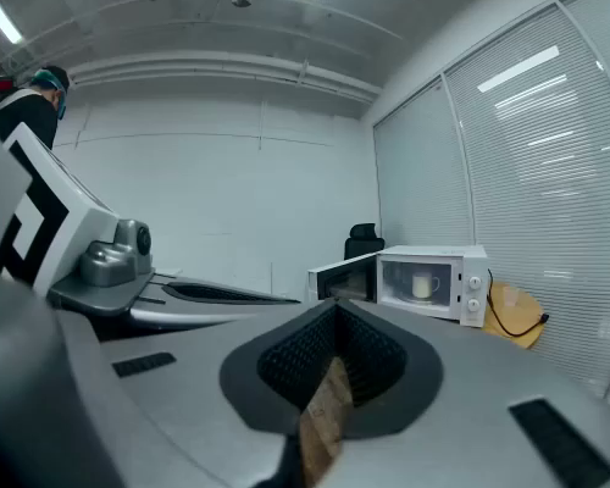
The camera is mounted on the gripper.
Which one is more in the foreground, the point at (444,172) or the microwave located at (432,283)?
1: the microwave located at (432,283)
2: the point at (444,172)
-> 1
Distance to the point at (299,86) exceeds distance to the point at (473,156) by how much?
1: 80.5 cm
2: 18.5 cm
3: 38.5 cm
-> 1
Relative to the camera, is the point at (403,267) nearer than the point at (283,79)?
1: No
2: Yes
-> 2
